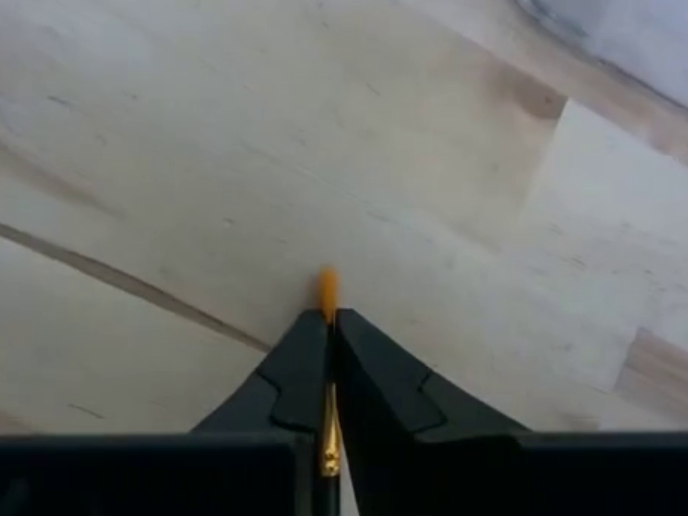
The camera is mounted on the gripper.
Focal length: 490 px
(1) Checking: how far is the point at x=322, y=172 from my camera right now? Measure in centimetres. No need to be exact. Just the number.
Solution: 11
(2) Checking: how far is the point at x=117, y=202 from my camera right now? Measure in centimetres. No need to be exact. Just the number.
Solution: 10
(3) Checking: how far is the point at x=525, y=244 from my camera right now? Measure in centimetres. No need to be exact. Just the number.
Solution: 13
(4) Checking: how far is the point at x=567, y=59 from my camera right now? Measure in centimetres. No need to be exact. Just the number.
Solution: 13
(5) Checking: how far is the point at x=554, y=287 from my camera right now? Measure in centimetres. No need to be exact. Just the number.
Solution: 13
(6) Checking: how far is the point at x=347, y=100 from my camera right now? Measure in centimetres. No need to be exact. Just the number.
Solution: 11
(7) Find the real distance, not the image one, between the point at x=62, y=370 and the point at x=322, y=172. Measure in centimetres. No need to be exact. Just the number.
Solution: 7
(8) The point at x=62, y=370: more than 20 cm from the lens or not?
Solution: No.
